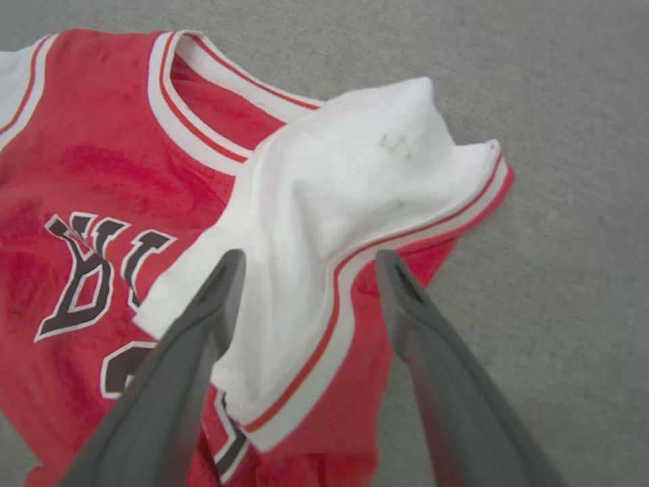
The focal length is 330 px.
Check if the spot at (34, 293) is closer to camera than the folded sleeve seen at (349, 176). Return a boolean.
false
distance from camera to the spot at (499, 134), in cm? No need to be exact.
18 centimeters
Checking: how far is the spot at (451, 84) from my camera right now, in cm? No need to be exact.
19 centimeters
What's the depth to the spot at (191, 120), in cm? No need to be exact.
16 centimeters
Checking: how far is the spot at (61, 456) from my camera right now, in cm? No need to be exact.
13 centimeters
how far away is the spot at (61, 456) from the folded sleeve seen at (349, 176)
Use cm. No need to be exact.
17 centimeters
